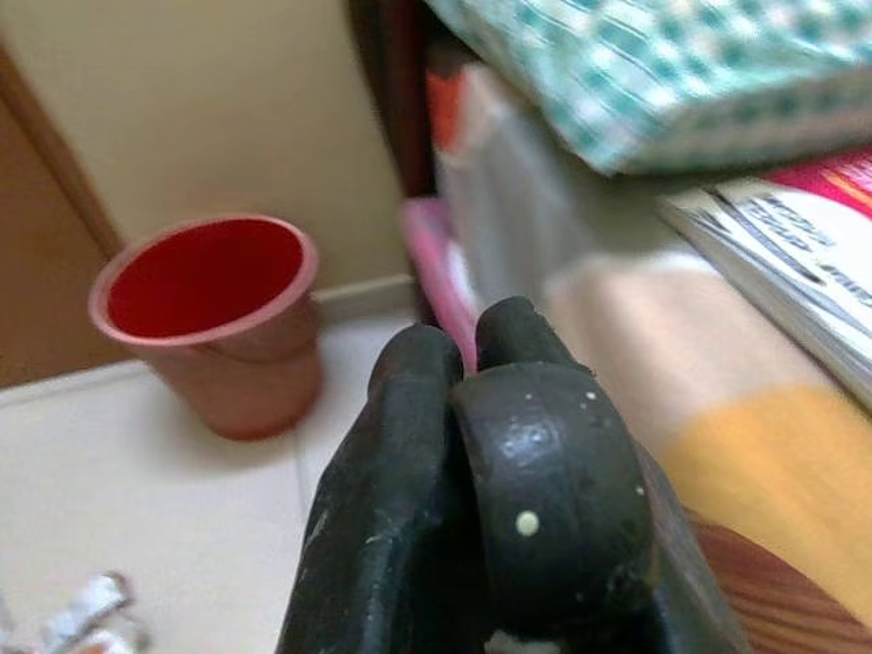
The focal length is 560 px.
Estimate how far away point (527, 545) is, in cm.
6.7
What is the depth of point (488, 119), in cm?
50.1
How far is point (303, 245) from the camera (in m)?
0.820
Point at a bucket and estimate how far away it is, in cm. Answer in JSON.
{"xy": [247, 334], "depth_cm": 74.6}
